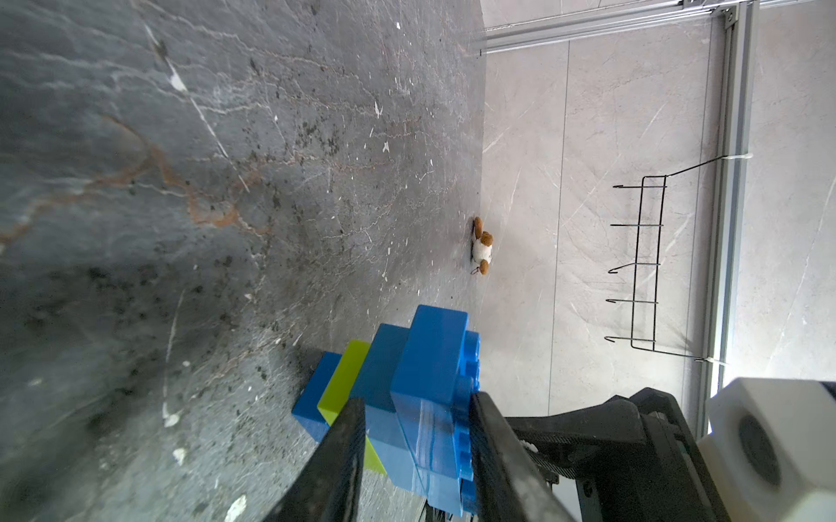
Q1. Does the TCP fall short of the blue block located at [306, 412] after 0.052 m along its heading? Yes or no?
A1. no

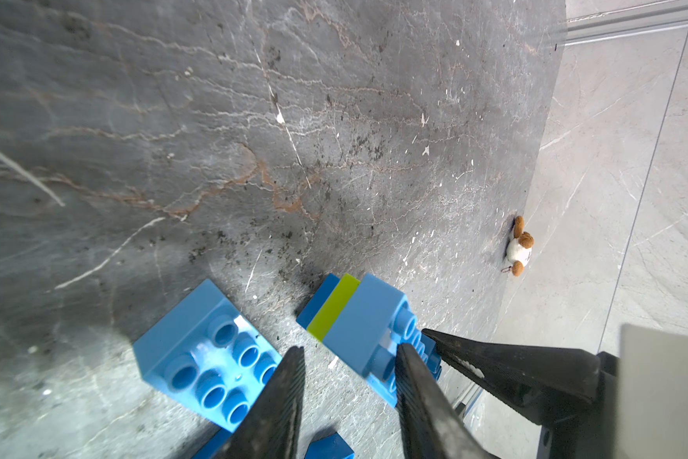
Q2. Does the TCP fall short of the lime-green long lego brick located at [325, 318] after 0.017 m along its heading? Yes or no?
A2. yes

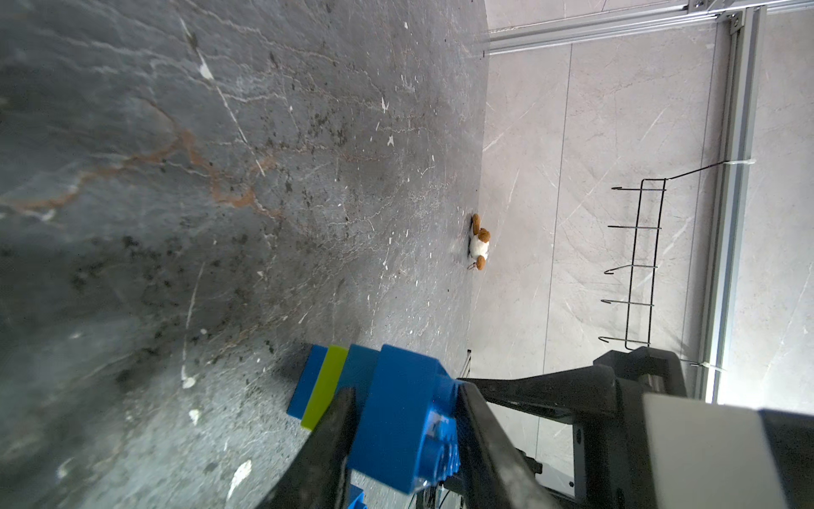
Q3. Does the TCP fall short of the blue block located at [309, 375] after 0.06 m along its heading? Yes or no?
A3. no

